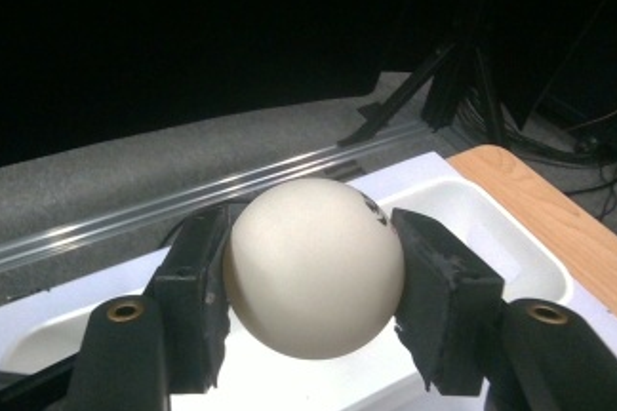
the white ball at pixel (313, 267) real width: 4 cm
